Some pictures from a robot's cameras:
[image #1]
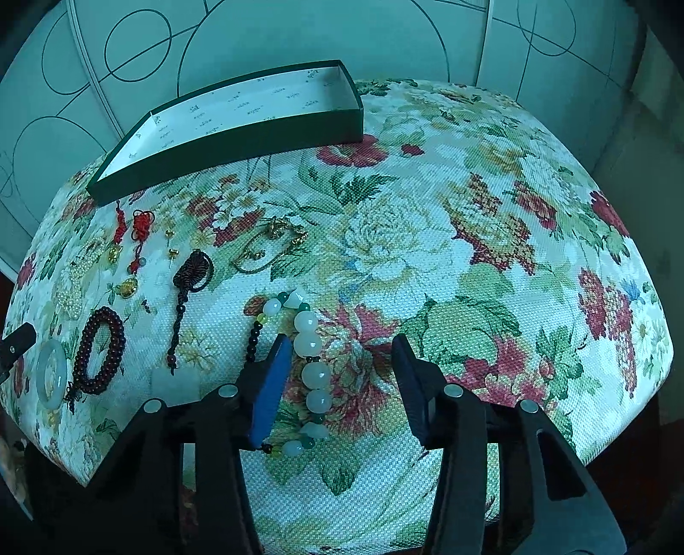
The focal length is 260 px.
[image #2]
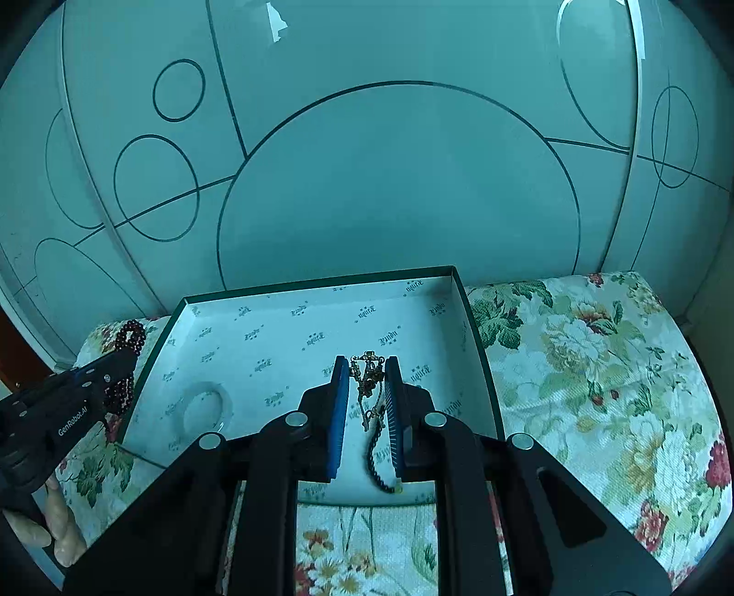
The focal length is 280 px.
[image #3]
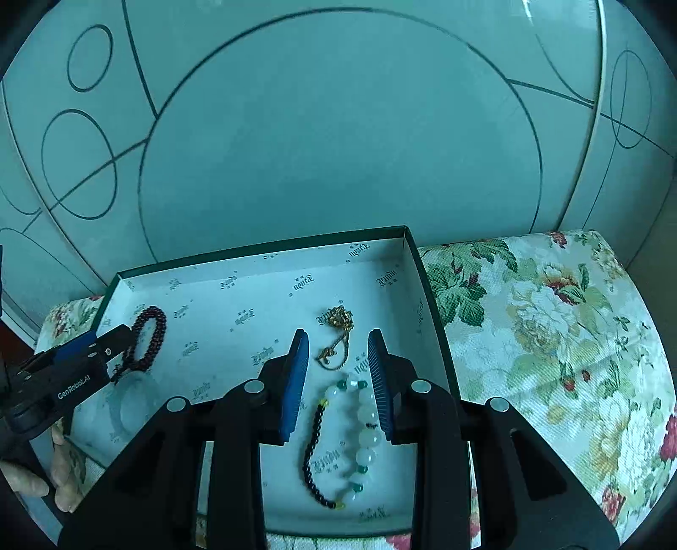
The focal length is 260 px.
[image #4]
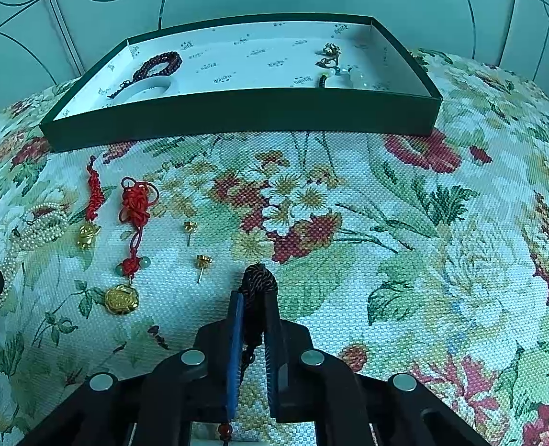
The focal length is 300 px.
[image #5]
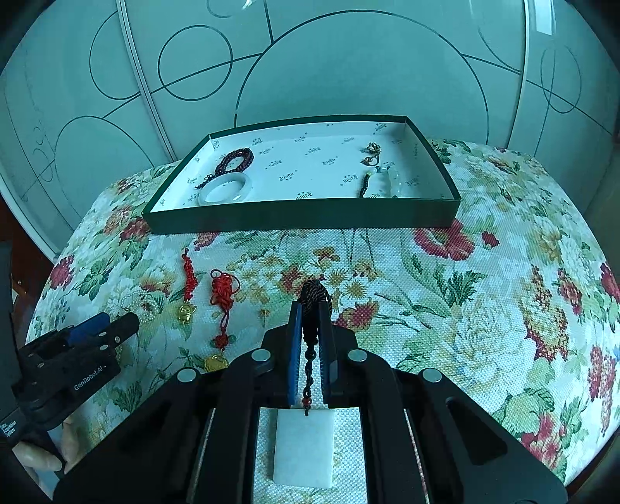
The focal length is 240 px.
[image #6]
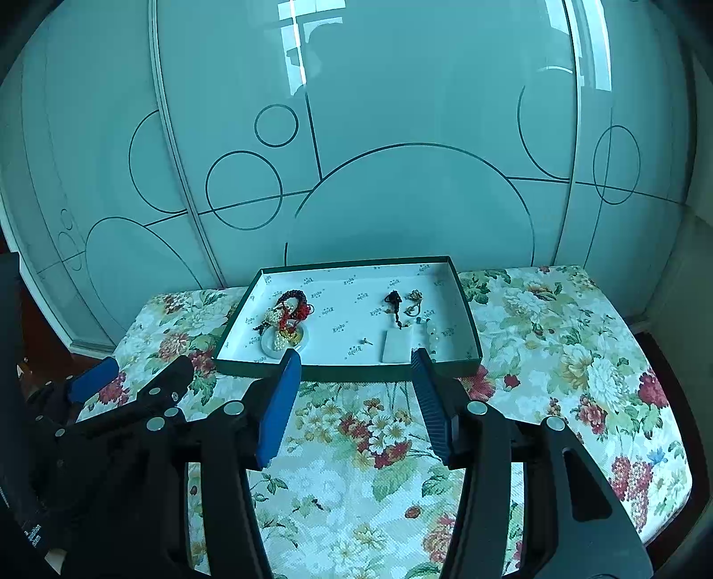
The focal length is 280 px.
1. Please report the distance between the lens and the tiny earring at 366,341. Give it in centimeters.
36 cm
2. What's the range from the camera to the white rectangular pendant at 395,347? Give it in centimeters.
34 cm
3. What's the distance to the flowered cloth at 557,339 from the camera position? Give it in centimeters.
31 cm
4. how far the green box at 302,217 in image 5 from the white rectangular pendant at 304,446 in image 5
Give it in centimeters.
18 cm
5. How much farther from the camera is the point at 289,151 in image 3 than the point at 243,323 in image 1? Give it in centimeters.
6 cm
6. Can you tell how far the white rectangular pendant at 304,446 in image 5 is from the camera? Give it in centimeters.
11 cm
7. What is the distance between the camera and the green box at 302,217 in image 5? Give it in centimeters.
21 cm
